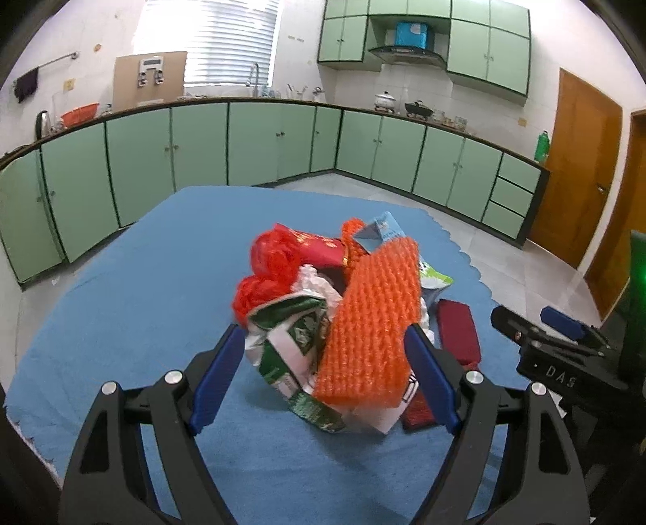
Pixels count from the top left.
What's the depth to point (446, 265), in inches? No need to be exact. The camera is 13 inches from point (446, 265).
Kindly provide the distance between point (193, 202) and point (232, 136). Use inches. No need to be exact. Around 56 inches.
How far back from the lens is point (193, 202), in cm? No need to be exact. Point (193, 202) sits about 42 centimeters away.
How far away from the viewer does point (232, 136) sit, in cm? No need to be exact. 153 centimeters.
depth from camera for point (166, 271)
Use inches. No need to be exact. I'd estimate 10 inches.
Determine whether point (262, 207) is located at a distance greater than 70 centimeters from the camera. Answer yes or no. no
